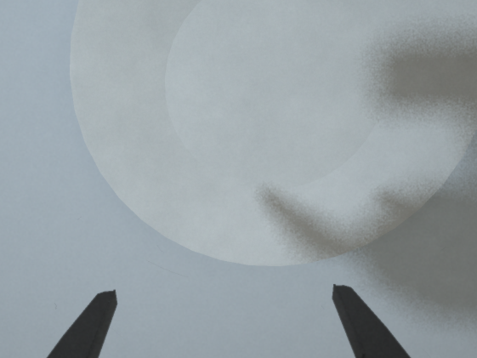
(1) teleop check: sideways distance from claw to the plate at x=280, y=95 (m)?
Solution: 0.039m right
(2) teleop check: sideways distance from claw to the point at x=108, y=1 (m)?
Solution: 0.065m left
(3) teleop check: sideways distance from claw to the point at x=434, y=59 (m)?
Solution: 0.131m right
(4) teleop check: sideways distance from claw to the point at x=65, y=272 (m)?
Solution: 0.134m left
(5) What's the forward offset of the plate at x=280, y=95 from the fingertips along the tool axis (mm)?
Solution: 155mm
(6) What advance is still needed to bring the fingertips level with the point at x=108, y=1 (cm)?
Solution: 14.1cm
